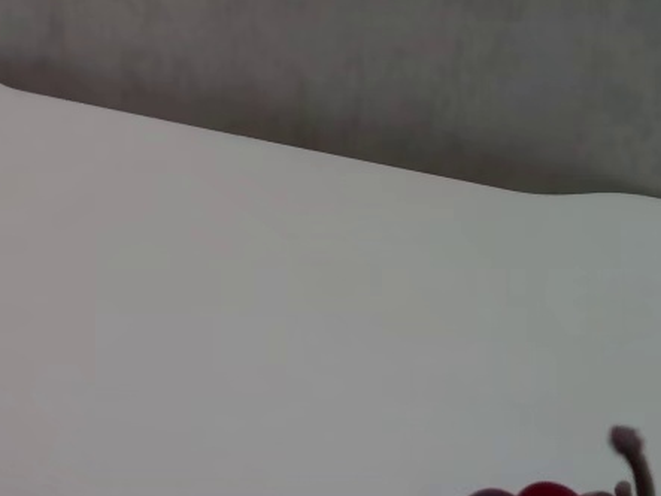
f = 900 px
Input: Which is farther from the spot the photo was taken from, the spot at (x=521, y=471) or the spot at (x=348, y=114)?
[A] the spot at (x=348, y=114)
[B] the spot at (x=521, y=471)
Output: A
